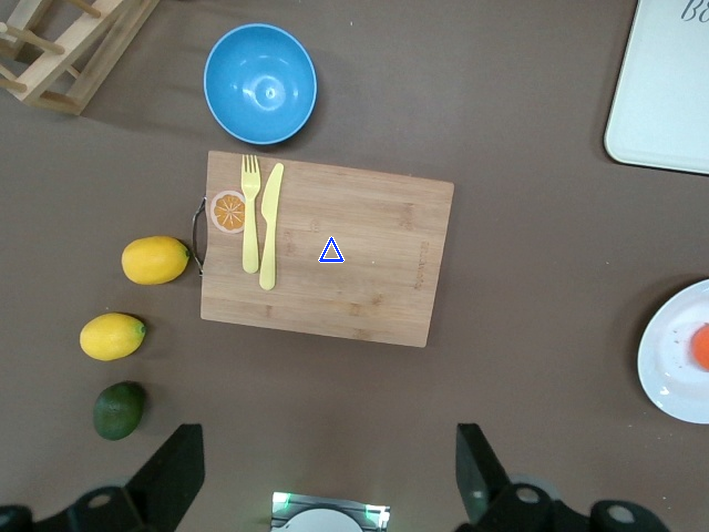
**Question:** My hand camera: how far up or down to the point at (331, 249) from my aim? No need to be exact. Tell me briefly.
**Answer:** Target offset 5cm up.

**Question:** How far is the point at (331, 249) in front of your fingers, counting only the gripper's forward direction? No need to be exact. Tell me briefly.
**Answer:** Roughly 44cm.

